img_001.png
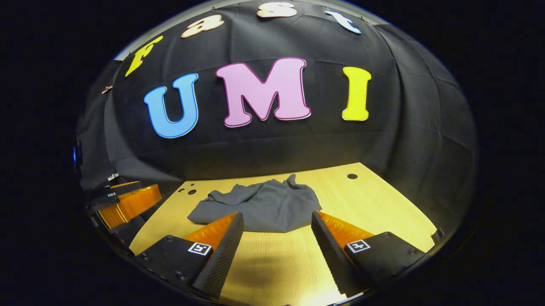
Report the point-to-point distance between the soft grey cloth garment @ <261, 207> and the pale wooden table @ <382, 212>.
0.445 meters
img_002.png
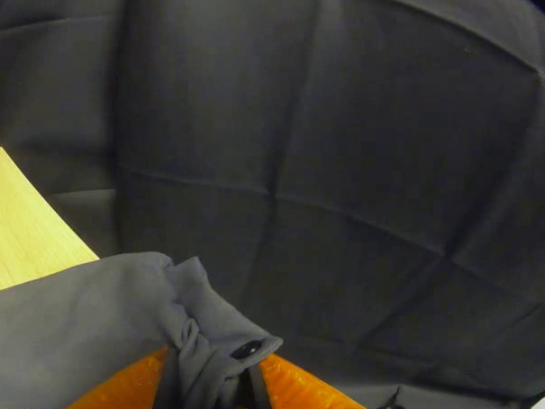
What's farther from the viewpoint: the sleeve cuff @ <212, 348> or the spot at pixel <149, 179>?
The spot at pixel <149, 179>
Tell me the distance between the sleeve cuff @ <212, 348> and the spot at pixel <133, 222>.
0.436 meters
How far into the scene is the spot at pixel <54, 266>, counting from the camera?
0.169 meters
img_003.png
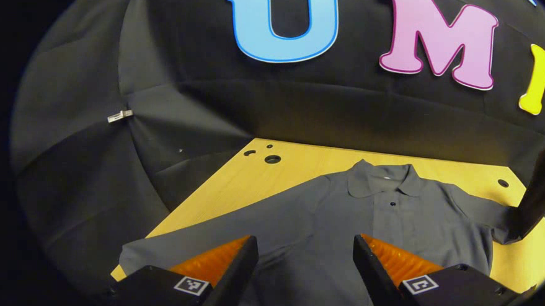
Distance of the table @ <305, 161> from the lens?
0.628 meters
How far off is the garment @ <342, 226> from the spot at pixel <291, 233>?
0.107 meters
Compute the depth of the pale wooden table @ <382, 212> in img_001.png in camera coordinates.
0.318 meters
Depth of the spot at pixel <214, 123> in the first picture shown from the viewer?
0.519 meters
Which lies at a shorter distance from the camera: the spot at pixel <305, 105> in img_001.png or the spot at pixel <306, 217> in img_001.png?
The spot at pixel <306, 217> in img_001.png
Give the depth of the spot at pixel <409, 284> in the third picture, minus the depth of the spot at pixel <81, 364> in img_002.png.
-0.044 meters
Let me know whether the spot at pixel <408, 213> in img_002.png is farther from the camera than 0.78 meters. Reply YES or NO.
NO
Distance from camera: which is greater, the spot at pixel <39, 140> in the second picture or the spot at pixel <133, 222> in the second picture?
The spot at pixel <133, 222> in the second picture
